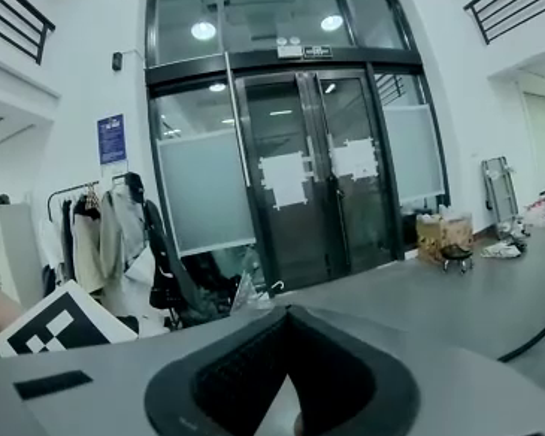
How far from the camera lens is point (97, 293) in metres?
1.65

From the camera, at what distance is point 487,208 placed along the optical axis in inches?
94.23

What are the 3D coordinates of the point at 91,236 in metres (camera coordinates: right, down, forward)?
(-1.505, 0.184, 1.627)

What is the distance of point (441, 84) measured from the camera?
2172 mm

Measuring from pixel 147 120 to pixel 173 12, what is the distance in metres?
1.59

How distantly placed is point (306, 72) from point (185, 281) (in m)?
2.51

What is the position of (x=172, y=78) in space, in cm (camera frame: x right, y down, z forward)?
(-110.4, -147.8, 206.5)

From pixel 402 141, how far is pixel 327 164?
43.59 inches

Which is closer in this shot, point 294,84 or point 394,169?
point 294,84

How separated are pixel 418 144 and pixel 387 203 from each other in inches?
37.68

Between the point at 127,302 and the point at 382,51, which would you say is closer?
the point at 127,302

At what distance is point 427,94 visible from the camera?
242.6cm

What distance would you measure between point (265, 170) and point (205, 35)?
1847 millimetres

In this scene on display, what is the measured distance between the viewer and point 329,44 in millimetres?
2302

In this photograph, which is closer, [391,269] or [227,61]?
[227,61]

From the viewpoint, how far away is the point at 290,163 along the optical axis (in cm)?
236.0

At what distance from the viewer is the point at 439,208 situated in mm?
2339

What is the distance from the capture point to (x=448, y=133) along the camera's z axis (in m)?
2.33

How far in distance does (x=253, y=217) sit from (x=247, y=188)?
12.04 inches

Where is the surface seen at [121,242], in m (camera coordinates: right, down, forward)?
(-1.157, 0.207, 1.578)

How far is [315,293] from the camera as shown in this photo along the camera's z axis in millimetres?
2356
